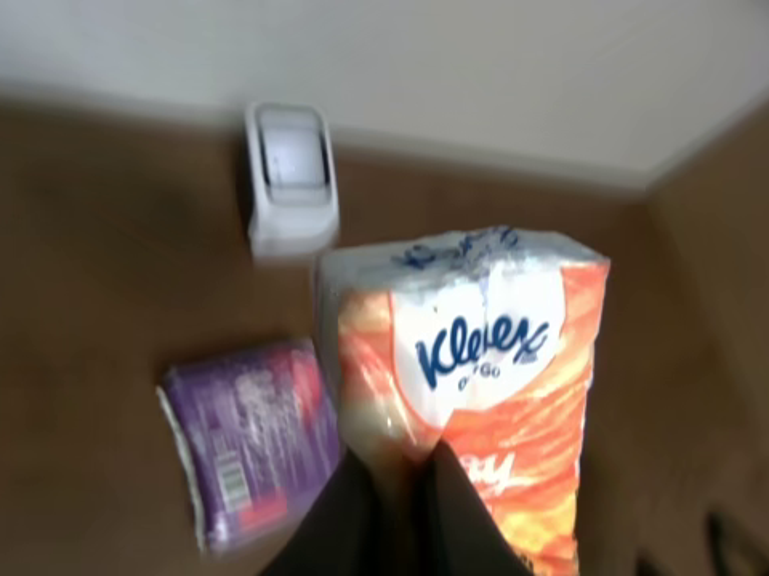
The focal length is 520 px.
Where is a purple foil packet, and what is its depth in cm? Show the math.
Pixel: (245, 400)
Edges: (233, 356), (280, 527)
Size in pixels = sqrt((280 - 233)**2 + (527 - 356)**2) = 177 px
Physical size ~ 14.0 cm
Depth = focal length * physical size / size in pixels = 520 * 14.0 / 177 = 41.1 cm
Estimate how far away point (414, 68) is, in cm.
58.2
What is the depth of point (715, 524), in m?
0.713
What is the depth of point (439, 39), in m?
0.552
